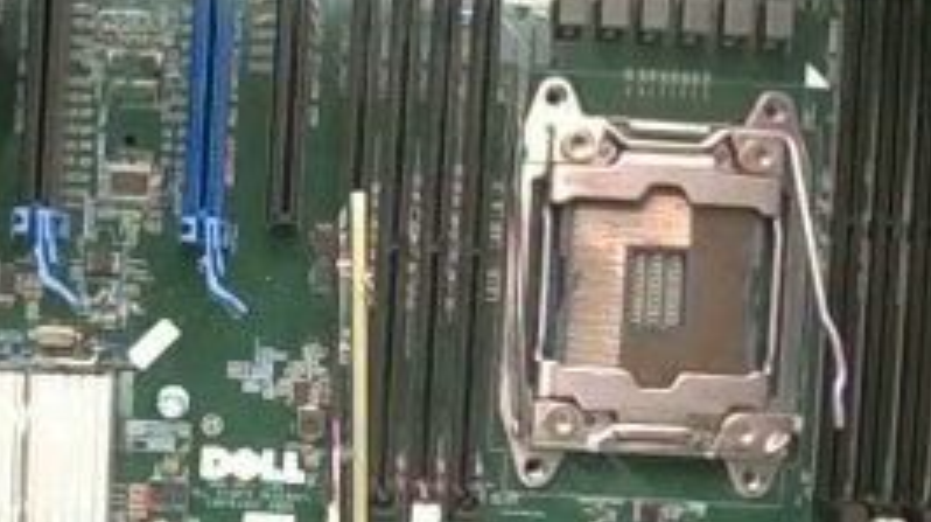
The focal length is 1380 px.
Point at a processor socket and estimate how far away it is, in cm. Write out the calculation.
Pixel: (656, 324)
Endpoints: (648, 452), (665, 123)
Size in the image = √((665 − 648)² + (452 − 123)²) = 329 px
Real size ≈ 8.3 cm
Distance from the camera = focal length × real size ÷ size in the image = 1380 × 8.3 ÷ 329 = 34.8 cm
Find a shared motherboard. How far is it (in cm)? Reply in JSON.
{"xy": [638, 8], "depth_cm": 34.8}
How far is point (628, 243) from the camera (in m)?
0.351
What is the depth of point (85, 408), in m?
0.347
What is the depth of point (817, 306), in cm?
35.0
